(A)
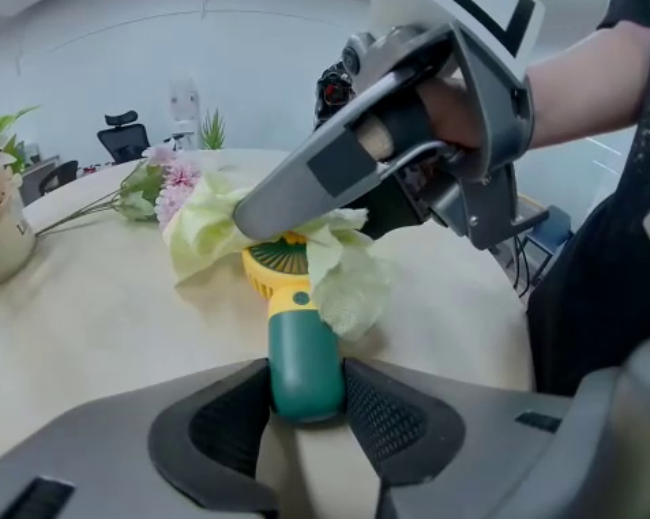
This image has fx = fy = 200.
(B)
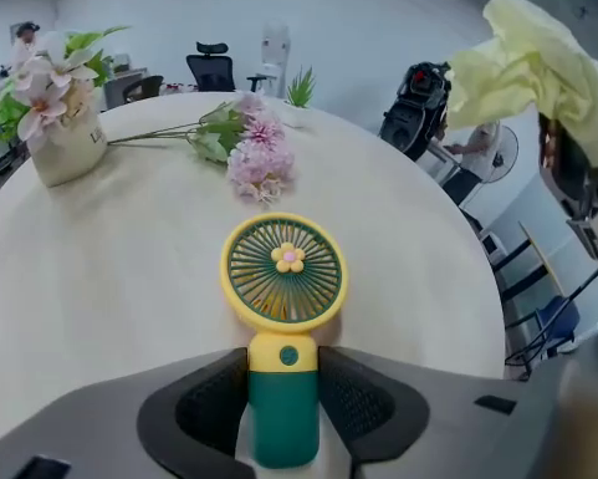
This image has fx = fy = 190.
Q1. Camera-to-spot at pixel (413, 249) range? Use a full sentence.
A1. The z-distance from the camera to the spot at pixel (413, 249) is 230 mm.

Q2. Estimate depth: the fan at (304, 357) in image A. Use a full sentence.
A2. Measured from the camera, the fan at (304, 357) in image A is 101 mm away.

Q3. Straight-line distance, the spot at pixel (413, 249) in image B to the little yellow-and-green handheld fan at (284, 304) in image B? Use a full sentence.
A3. distance from the spot at pixel (413, 249) in image B to the little yellow-and-green handheld fan at (284, 304) in image B is roughly 207 mm

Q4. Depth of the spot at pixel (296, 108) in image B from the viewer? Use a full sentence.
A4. The spot at pixel (296, 108) in image B lies at roughly 378 mm from the camera.

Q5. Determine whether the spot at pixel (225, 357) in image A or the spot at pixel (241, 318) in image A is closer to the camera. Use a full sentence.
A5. From the camera's viewpoint, the closer of the spot at pixel (225, 357) in image A and the spot at pixel (241, 318) in image A is the spot at pixel (225, 357) in image A.

